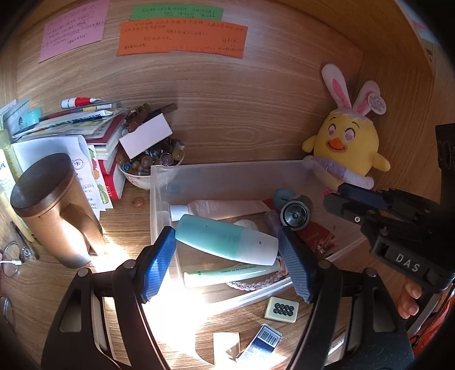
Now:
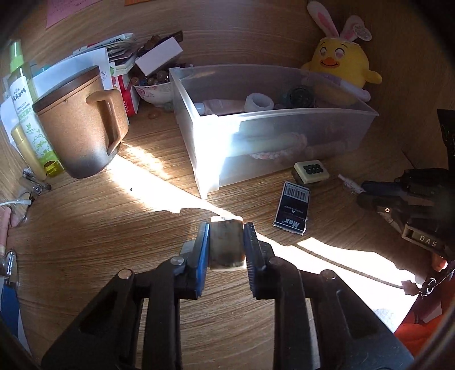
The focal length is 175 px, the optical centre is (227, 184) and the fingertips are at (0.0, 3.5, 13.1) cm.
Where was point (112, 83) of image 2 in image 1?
[93, 168]
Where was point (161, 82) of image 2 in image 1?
[145, 170]
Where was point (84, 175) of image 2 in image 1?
[69, 266]
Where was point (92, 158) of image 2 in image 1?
[75, 259]
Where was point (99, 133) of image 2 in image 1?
[78, 241]
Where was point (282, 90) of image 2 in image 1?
[280, 186]
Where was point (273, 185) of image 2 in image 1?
[244, 317]
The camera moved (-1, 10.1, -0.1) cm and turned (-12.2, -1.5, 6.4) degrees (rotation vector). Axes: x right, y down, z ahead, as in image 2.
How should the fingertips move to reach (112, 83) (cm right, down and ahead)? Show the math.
In image 1: (93, 168)
Lens distortion: too large to triangulate
Depth by eye ~ 17.0 cm
Right of the camera ~ -15.7 cm
Down from the camera ~ -13.6 cm
Offset = (right, down, depth) - fingertips = (-15.7, -13.6, 17.0) - (0.0, 3.5, 13.1) = (-15.7, -17.1, 3.9) cm
Is that point where the fingertips would close? no
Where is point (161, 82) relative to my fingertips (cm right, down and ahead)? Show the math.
In image 1: (145, 170)
Lens distortion: too large to triangulate
Depth by eye ~ 21.5 cm
Right of the camera ~ -9.9 cm
Down from the camera ~ -15.2 cm
Offset = (right, down, depth) - fingertips = (-9.9, -15.2, 21.5) - (0.0, 3.5, 13.1) = (-9.9, -18.7, 8.4) cm
Is that point where the fingertips would close? no
